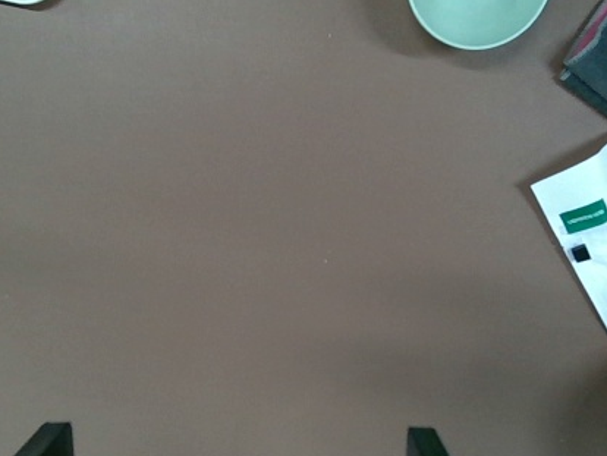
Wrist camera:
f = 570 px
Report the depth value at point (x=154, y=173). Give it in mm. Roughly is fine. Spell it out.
five hundred forty-eight millimetres
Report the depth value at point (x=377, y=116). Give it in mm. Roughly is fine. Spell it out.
five hundred thirty-nine millimetres
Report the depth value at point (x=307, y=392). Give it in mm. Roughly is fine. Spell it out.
five hundred ninety-five millimetres
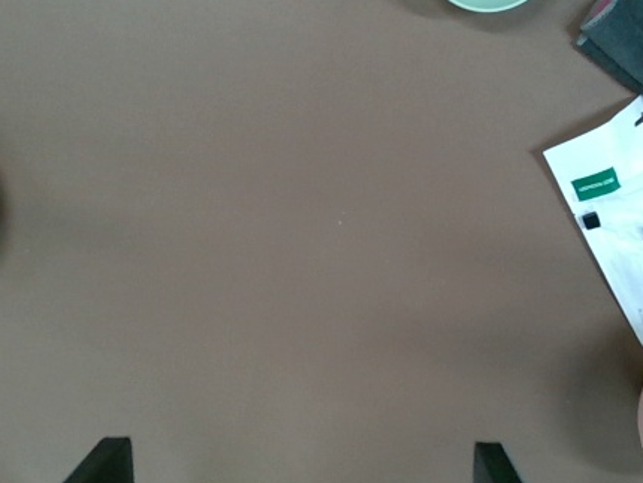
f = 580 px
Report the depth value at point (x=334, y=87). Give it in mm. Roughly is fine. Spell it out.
five hundred forty-seven millimetres
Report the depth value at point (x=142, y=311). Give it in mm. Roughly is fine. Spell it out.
six hundred twenty-eight millimetres
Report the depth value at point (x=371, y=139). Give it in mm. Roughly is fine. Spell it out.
five hundred fifty-eight millimetres
